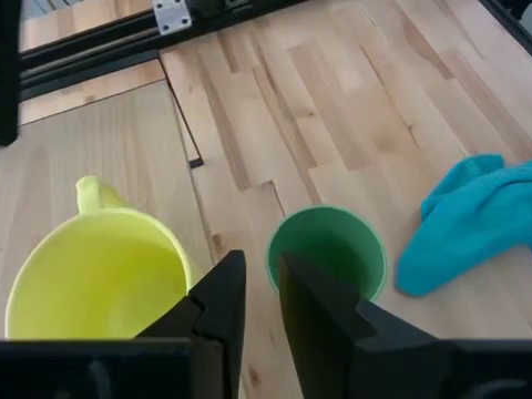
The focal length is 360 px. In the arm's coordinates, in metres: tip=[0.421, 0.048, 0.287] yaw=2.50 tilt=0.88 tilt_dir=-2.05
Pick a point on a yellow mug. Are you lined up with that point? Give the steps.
Yellow mug: pixel (106, 275)
Going straight down, the gripper lands at: (297, 362)
Offset right in the picture ≈ -0.098 m
Offset up in the picture ≈ 0.029 m
Picture right, in the arm's axes = (cos(yaw), sin(yaw)) = (cos(2.50), sin(2.50)) = (-0.801, 0.598)
Picture up, in the arm's axes = (-sin(yaw), cos(yaw)) = (-0.598, -0.801)
Move = offset right × picture right + offset up × picture up = -0.098 × (-0.801, 0.598) + 0.029 × (-0.598, -0.801) = (0.061, -0.082) m
Goal = tip + move = (0.421, 0.048) + (0.061, -0.082) = (0.482, -0.034) m
Distance to move = √(0.061² + (-0.082)²) = 0.102 m
Lined up (within 0.02 m)? 0.102 ≥ 0.02, so no
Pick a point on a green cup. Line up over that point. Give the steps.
Green cup: pixel (323, 233)
Going straight down, the gripper lands at: (297, 362)
Offset right in the picture ≈ 0.035 m
Offset up in the picture ≈ 0.096 m
Picture right, in the arm's axes = (cos(yaw), sin(yaw)) = (cos(2.50), sin(2.50)) = (-0.801, 0.598)
Picture up, in the arm's axes = (-sin(yaw), cos(yaw)) = (-0.598, -0.801)
Move = offset right × picture right + offset up × picture up = 0.035 × (-0.801, 0.598) + 0.096 × (-0.598, -0.801) = (-0.085, -0.056) m
Goal = tip + move = (0.421, 0.048) + (-0.085, -0.056) = (0.336, -0.008) m
Distance to move = √((-0.085)² + (-0.056)²) = 0.102 m
Lined up to begin with (within 0.02 m)? 0.102 ≥ 0.02, so no
